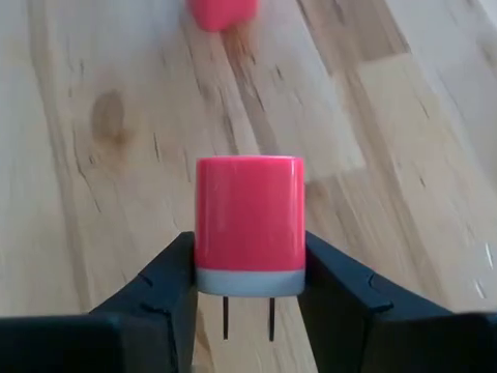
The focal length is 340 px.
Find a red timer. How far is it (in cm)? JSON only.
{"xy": [250, 187], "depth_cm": 8.0}
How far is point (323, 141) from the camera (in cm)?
15.5
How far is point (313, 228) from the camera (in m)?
0.144
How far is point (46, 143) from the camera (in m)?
0.163
